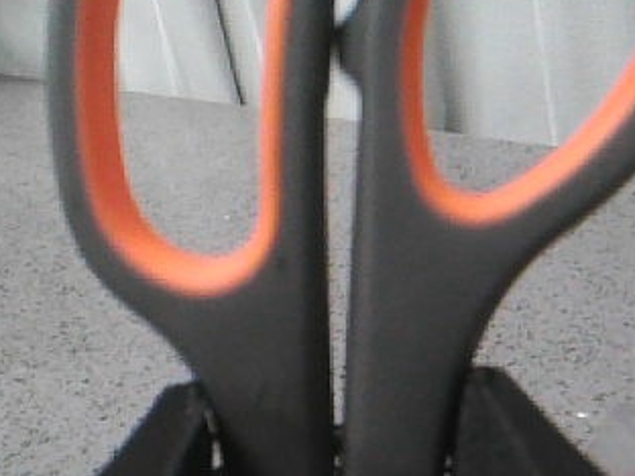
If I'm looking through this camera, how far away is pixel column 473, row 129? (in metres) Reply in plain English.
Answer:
Measured from the camera, pixel column 473, row 129 is 0.621 m away.
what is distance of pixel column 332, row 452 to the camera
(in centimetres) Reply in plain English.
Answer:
The estimated depth of pixel column 332, row 452 from the camera is 10.9 cm.
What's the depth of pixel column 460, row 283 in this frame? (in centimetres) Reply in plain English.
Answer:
From the lens, pixel column 460, row 283 is about 10.0 cm away.
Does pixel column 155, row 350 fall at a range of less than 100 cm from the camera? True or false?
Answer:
True
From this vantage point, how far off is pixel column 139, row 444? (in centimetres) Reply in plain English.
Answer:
The estimated depth of pixel column 139, row 444 from the camera is 9.7 cm.
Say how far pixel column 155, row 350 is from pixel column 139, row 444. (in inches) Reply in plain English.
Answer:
As the crow flies, pixel column 155, row 350 to pixel column 139, row 444 is 12.7 in.
